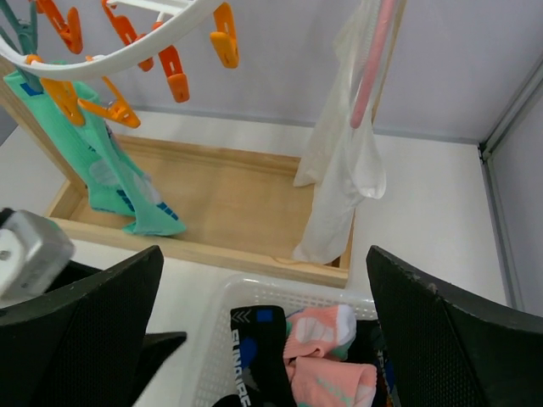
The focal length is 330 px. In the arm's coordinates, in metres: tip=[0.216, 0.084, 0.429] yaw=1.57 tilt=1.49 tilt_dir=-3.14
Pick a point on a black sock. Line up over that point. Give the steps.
Black sock: pixel (259, 326)
Going straight down, the gripper lands at: (279, 374)
Gap right in the image ≈ -0.027 m
Gap up in the image ≈ 0.061 m
Image right, in the arm's axes = (cos(yaw), sin(yaw)) = (cos(1.57), sin(1.57)) = (0.001, 1.000)
Image up, in the arm's axes = (-sin(yaw), cos(yaw)) = (-1.000, 0.001)
Move = gap right · image right + gap up · image up = -0.027 · (0.001, 1.000) + 0.061 · (-1.000, 0.001) = (-0.061, -0.027) m
Goal = tip + move = (0.216, 0.084) + (-0.061, -0.027) = (0.155, 0.057) m
Distance to move = √((-0.061)² + (-0.027)²) = 0.067 m
Lined up before moving (within 0.02 m)? 0.067 ≥ 0.02, so no
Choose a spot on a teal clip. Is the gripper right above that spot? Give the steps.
Teal clip: pixel (25, 30)
Going straight down, the gripper lands at: (279, 374)
Gap right in the image ≈ -0.265 m
Gap up in the image ≈ 0.293 m
Image right, in the arm's axes = (cos(yaw), sin(yaw)) = (cos(1.57), sin(1.57)) = (0.001, 1.000)
Image up, in the arm's axes = (-sin(yaw), cos(yaw)) = (-1.000, 0.001)
Move = gap right · image right + gap up · image up = -0.265 · (0.001, 1.000) + 0.293 · (-1.000, 0.001) = (-0.293, -0.265) m
Goal = tip + move = (0.216, 0.084) + (-0.293, -0.265) = (-0.077, -0.181) m
Distance to move = √((-0.293)² + (-0.265)²) = 0.395 m
Lined up (within 0.02 m)? 0.395 ≥ 0.02, so no
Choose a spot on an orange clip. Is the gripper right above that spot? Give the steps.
Orange clip: pixel (223, 38)
Going straight down, the gripper lands at: (279, 374)
Gap right in the image ≈ -0.034 m
Gap up in the image ≈ 0.183 m
Image right, in the arm's axes = (cos(yaw), sin(yaw)) = (cos(1.57), sin(1.57)) = (0.001, 1.000)
Image up, in the arm's axes = (-sin(yaw), cos(yaw)) = (-1.000, 0.001)
Move = gap right · image right + gap up · image up = -0.034 · (0.001, 1.000) + 0.183 · (-1.000, 0.001) = (-0.183, -0.034) m
Goal = tip + move = (0.216, 0.084) + (-0.183, -0.034) = (0.033, 0.050) m
Distance to move = √((-0.183)² + (-0.034)²) = 0.186 m
Lined up (within 0.02 m)? 0.186 ≥ 0.02, so no
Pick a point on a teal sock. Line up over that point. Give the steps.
Teal sock: pixel (89, 165)
Going straight down, the gripper lands at: (279, 374)
Gap right in the image ≈ -0.264 m
Gap up in the image ≈ 0.250 m
Image right, in the arm's axes = (cos(yaw), sin(yaw)) = (cos(1.57), sin(1.57)) = (0.001, 1.000)
Image up, in the arm's axes = (-sin(yaw), cos(yaw)) = (-1.000, 0.001)
Move = gap right · image right + gap up · image up = -0.264 · (0.001, 1.000) + 0.250 · (-1.000, 0.001) = (-0.250, -0.264) m
Goal = tip + move = (0.216, 0.084) + (-0.250, -0.264) = (-0.034, -0.180) m
Distance to move = √((-0.250)² + (-0.264)²) = 0.364 m
Lined up before moving (within 0.02 m)? 0.364 ≥ 0.02, so no
